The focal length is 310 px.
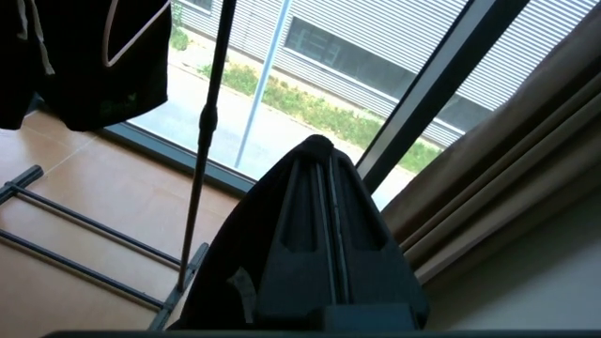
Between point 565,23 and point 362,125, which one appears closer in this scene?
point 565,23

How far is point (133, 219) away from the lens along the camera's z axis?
3.816 ft

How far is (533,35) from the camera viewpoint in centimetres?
75.5

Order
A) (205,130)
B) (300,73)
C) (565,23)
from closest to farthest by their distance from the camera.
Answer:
1. (205,130)
2. (565,23)
3. (300,73)

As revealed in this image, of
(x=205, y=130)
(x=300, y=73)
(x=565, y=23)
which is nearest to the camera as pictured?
(x=205, y=130)

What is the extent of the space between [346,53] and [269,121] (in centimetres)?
39.7

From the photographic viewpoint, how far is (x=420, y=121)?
874 millimetres

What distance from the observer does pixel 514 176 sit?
714mm

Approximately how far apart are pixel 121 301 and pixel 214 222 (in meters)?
0.418

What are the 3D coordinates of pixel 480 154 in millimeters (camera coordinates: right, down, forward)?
(473, -33, 785)

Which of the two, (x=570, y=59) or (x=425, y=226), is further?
(x=425, y=226)

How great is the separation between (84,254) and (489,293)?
4.415 feet

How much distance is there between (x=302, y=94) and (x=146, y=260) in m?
0.819

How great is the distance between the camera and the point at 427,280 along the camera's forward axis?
976 mm

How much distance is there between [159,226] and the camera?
1176 mm

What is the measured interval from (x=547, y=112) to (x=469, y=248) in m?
0.399

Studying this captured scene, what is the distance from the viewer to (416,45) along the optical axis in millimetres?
912

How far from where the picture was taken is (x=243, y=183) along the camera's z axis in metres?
1.371

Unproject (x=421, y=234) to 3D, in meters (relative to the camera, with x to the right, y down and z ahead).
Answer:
(0.392, 0.213, 0.967)

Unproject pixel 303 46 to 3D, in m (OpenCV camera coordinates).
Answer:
(0.020, -0.393, 0.991)

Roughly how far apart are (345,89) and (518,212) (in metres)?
0.622

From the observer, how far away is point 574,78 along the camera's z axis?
0.637 meters

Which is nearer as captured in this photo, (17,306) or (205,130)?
(205,130)
